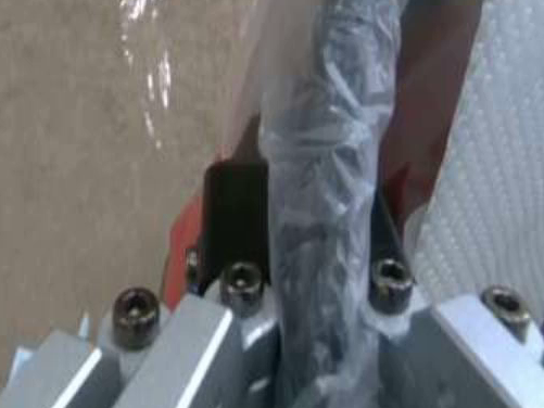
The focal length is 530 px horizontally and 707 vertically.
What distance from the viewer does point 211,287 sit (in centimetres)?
9.9

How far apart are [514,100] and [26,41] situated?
1.397 ft

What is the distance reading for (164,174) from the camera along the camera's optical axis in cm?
45.9

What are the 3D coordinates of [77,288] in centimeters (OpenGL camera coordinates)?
(-15.1, -4.9, -40.7)

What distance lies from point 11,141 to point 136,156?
0.10 m

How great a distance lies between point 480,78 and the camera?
0.379 feet

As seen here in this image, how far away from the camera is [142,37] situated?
48.6 cm

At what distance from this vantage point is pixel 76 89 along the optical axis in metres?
0.45

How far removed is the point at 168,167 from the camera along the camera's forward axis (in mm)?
461

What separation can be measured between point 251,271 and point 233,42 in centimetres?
44.6

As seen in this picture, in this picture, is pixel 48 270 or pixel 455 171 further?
pixel 48 270

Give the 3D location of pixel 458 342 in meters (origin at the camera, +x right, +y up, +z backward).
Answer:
(0.028, -0.015, -0.083)

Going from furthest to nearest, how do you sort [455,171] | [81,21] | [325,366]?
[81,21]
[455,171]
[325,366]

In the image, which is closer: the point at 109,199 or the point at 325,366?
the point at 325,366

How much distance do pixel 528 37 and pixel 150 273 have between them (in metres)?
0.36

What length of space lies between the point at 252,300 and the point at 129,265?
352mm

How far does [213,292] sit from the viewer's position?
9.8 centimetres

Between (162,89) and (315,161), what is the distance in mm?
403

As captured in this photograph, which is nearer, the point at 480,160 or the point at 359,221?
the point at 359,221

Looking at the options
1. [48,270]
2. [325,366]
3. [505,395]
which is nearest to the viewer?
[505,395]

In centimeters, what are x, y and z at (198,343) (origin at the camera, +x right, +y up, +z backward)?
(-1.1, -1.5, -8.0)

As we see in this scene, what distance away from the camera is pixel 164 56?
0.49 meters

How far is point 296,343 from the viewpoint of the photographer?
9.5 centimetres
